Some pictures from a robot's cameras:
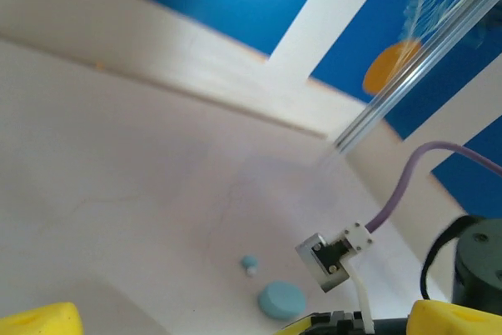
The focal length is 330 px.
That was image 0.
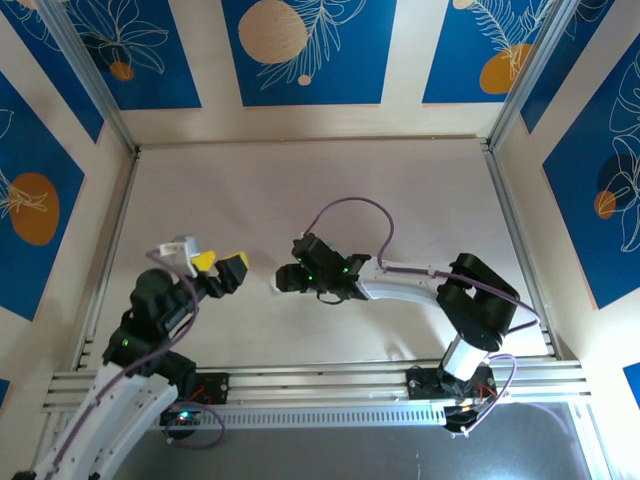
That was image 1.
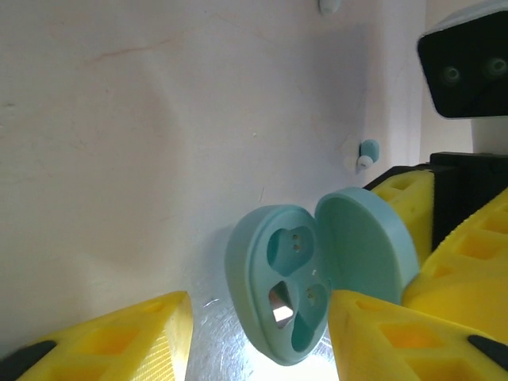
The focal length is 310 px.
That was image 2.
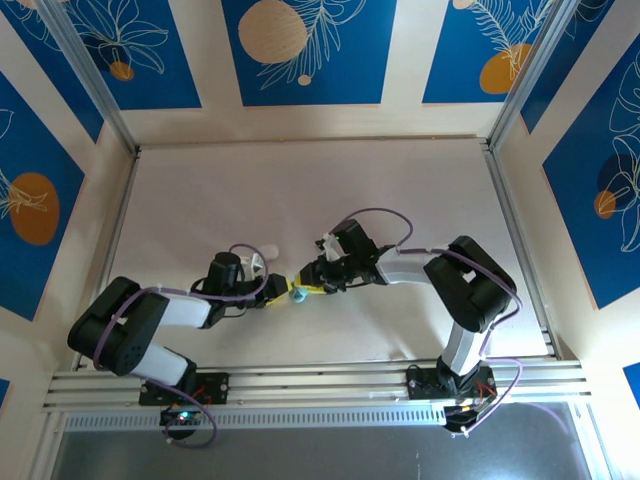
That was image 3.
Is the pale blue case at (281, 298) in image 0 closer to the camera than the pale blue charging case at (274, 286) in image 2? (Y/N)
N
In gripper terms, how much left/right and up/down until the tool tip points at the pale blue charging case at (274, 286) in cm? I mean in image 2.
0.5 cm right, 0.0 cm up
